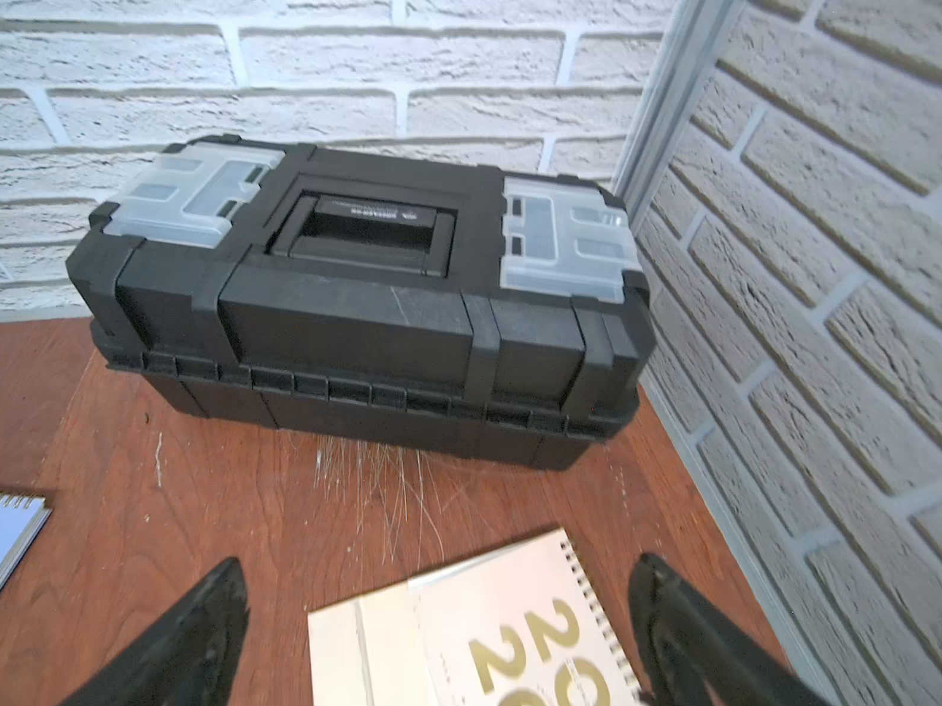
**The gripper must shift which way to line up with the black toolbox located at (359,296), left or right?**
Left.

**fingertips to the black toolbox, forward component along the gripper's pointing direction only? (Unit: centimeters)**
17.7 cm.

**How far above or below the gripper's pointing line is the black toolbox in the wrist camera image? (Unit: centimeters)**
Up 0.4 cm.

